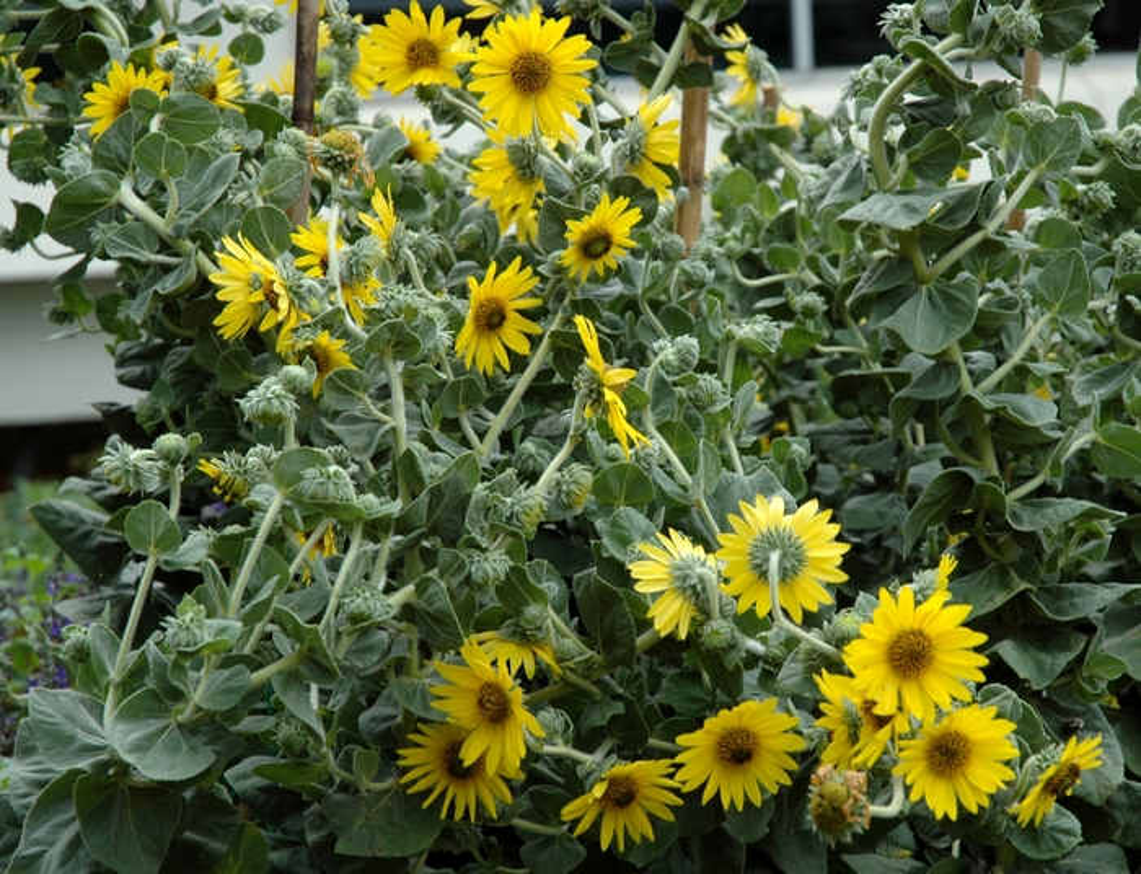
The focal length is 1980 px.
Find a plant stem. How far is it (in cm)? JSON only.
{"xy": [527, 377], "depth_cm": 145.6}
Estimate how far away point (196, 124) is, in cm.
160.4
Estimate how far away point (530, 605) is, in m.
1.340
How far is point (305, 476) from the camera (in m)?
1.297
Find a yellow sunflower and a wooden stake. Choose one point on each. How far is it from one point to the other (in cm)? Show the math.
Yellow sunflower: pixel (915, 654), depth ~ 126.5 cm
Wooden stake: pixel (693, 157), depth ~ 186.1 cm
Difference across the image ~ 41.6 cm
Depth difference = 186.1 - 126.5 = 59.6 cm
Distance = sqrt(difference across the image**2 + depth difference**2) = sqrt(41.6**2 + 59.6**2) = 72.7 cm
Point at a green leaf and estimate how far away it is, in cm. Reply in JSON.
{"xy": [382, 824], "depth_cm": 137.4}
